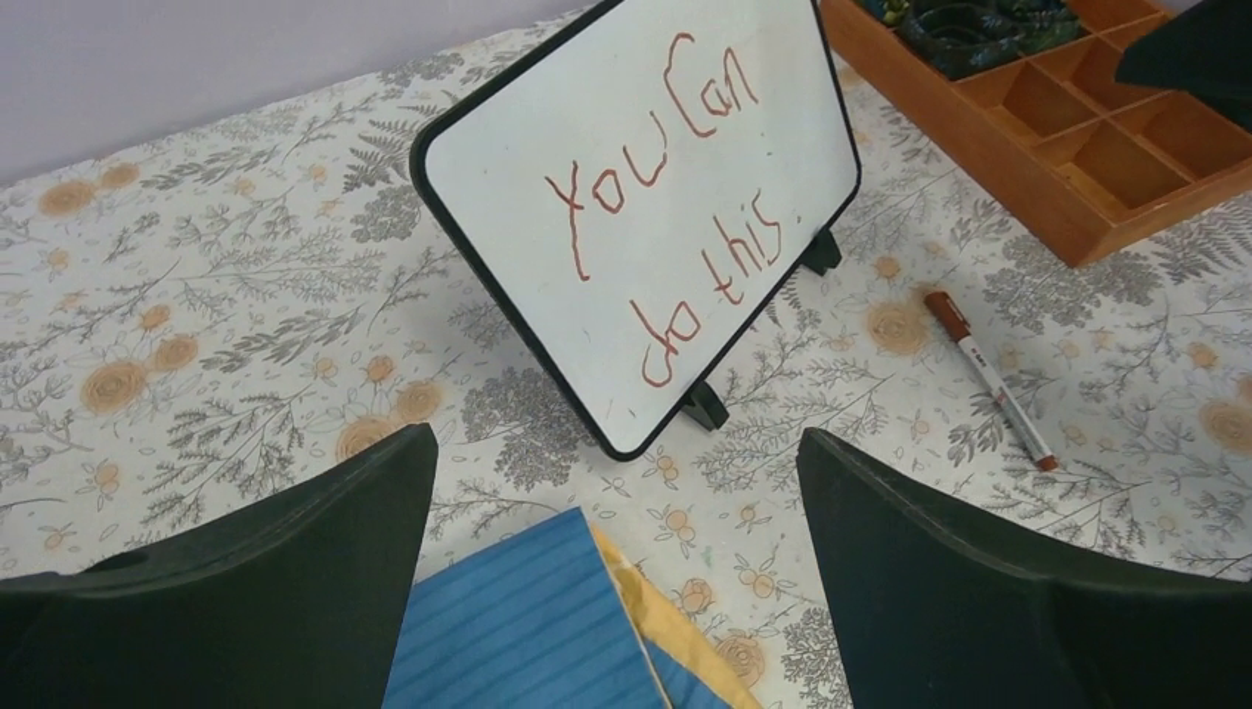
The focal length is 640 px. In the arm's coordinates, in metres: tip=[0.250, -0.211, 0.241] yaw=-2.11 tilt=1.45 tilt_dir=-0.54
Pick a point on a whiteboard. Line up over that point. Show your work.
Whiteboard: pixel (637, 176)
Spot straight below the gripper: (620, 617)
Error right in the image ≈ 0.007 m
Error up in the image ≈ 0.201 m
Image right, in the arm's axes = (cos(yaw), sin(yaw)) = (cos(-2.11), sin(-2.11)) = (-0.513, -0.858)
Image up, in the arm's axes = (-sin(yaw), cos(yaw)) = (0.858, -0.513)
Move = error right × image right + error up × image up = 0.007 × (-0.513, -0.858) + 0.201 × (0.858, -0.513) = (0.169, -0.109) m
Goal = tip + move = (0.250, -0.211) + (0.169, -0.109) = (0.419, -0.320) m
Length of the move = √(0.169² + (-0.109)²) = 0.201 m
Lined up before moving (within 0.02 m)? 0.201 ≥ 0.02, so no
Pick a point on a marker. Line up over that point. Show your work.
Marker: pixel (941, 303)
Spot straight below the gripper: (620, 617)
Error right in the image ≈ 0.227 m
Error up in the image ≈ 0.216 m
Image right, in the arm's axes = (cos(yaw), sin(yaw)) = (cos(-2.11), sin(-2.11)) = (-0.513, -0.858)
Image up, in the arm's axes = (-sin(yaw), cos(yaw)) = (0.858, -0.513)
Move = error right × image right + error up × image up = 0.227 × (-0.513, -0.858) + 0.216 × (0.858, -0.513) = (0.069, -0.306) m
Goal = tip + move = (0.250, -0.211) + (0.069, -0.306) = (0.319, -0.517) m
Length of the move = √(0.069² + (-0.306)²) = 0.314 m
Lined up before moving (within 0.02 m)? 0.314 ≥ 0.02, so no
